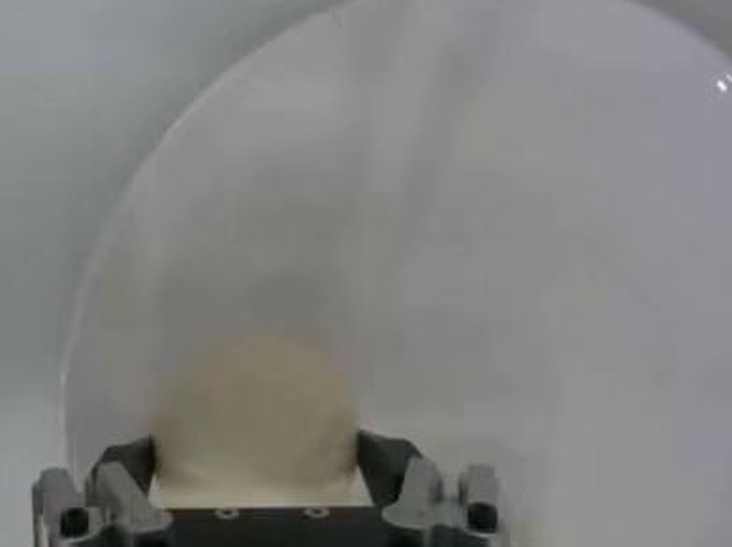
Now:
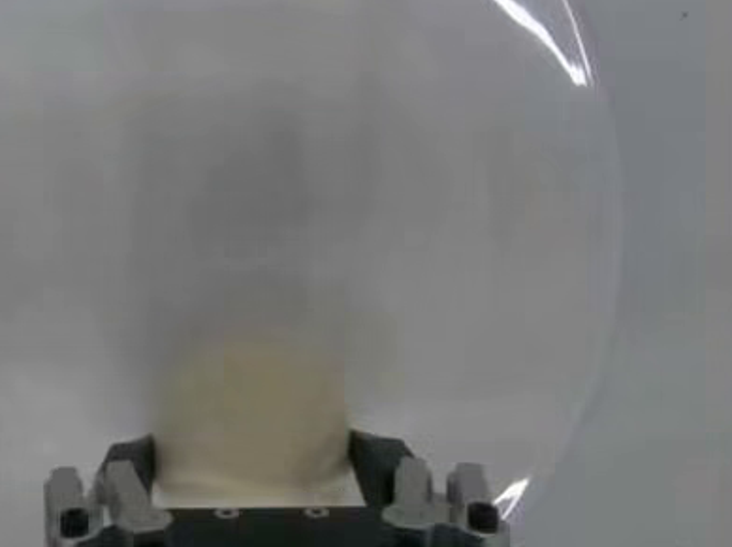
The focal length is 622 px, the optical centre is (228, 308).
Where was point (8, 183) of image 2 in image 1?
[295, 332]
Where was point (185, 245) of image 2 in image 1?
[435, 405]
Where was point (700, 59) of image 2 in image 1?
out of view
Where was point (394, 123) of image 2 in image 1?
[647, 319]
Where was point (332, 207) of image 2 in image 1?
[573, 389]
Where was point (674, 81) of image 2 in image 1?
out of view
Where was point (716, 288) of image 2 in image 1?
out of view
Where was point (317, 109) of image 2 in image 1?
[578, 299]
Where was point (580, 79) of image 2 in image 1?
out of view
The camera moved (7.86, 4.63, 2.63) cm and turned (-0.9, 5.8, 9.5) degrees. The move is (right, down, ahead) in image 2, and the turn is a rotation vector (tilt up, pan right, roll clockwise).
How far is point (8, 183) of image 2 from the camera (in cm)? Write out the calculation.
In image 1: (295, 332)
Lens distortion: small
With the camera's turn undone = (295, 332) rotated by (0.9, -5.8, -9.5) degrees = (234, 316)
Disparity in x = 234 - 8 = 226 px
Pixels from centre = 234 - 228 = 6 px
Depth = (focal length * move right - pixels from centre * move ahead) / disparity = (622 * 7.86 - 6 * 2.63) / 226 = (4888.92 - 15.78) / 226 = 4873.14 / 226 = 21.6 cm
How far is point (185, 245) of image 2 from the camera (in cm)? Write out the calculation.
In image 1: (435, 405)
Lens distortion: small
With the camera's turn undone = (435, 405) rotated by (0.9, -5.8, -9.5) degrees = (379, 363)
Disparity in x = 379 - 185 = 194 px
Pixels from centre = 379 - 228 = 151 px
Depth = (focal length * move right - pixels from centre * move ahead) / disparity = (622 * 7.86 - 151 * 2.63) / 194 = (4888.92 - 397.13) / 194 = 4491.79 / 194 = 23.2 cm
